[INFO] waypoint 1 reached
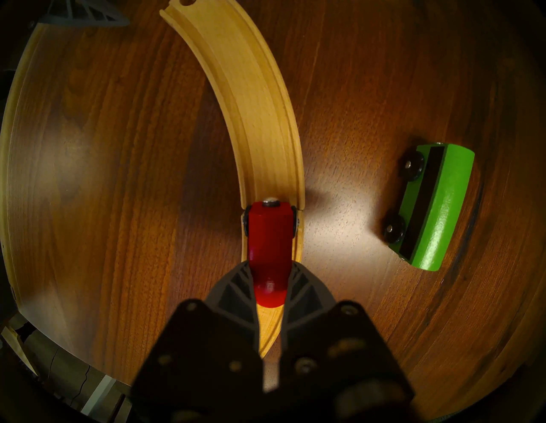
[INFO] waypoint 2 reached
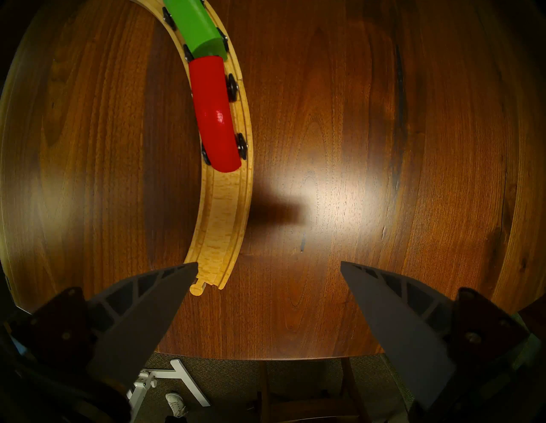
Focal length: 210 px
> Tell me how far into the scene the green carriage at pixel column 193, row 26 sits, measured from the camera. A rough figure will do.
I'd say 4 inches.
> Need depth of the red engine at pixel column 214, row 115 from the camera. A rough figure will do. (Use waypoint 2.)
It's about 5 inches away.
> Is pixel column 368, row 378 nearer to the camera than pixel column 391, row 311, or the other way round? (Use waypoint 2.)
Pixel column 391, row 311, I think.
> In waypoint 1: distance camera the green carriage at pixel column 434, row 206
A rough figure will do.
About 4 inches from the camera.
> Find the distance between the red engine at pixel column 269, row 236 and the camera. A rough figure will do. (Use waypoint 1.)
I'd say 4 inches.
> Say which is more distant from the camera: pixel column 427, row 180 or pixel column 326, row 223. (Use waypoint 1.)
The more distant is pixel column 326, row 223.
